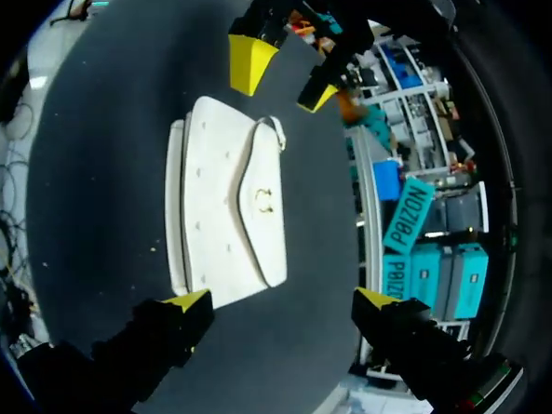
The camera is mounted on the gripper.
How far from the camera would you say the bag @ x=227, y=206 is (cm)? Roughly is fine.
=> 18 centimetres
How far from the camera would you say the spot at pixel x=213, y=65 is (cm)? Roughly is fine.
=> 23 centimetres
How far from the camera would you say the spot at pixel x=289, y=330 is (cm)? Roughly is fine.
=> 29 centimetres
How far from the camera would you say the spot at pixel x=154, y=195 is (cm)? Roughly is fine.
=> 17 centimetres
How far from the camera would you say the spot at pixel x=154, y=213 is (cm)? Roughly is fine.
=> 17 centimetres
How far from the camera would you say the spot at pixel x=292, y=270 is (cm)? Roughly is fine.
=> 32 centimetres
